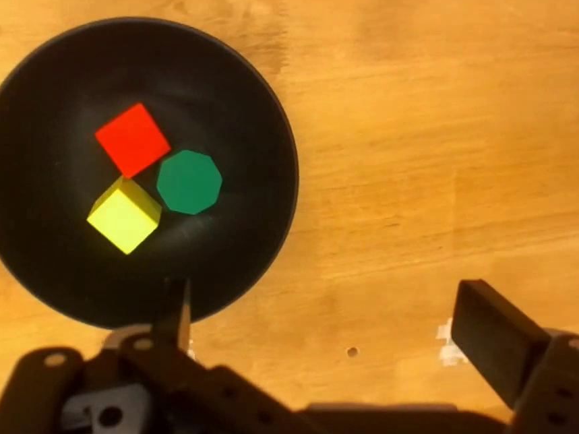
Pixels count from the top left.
Does the solid red cube seen at (131, 138) fit in 60 mm of space side to side? (yes/no)
yes
How far away does the yellow block seen at (125, 212) sit from the point where this was shot?
283 mm
Let me know whether the green block seen at (190, 178) exceeds 20 mm in width. (yes/no)
yes
